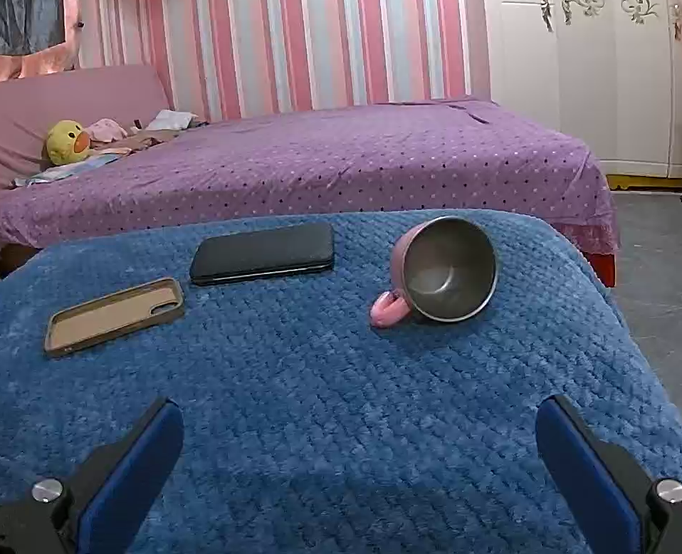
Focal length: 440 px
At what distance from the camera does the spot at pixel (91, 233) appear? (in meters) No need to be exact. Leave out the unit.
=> 1.19
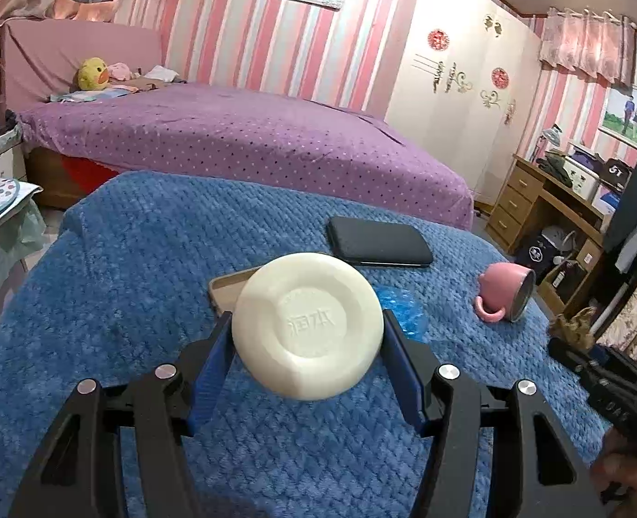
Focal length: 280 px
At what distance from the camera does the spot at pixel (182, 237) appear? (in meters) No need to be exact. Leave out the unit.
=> 0.29
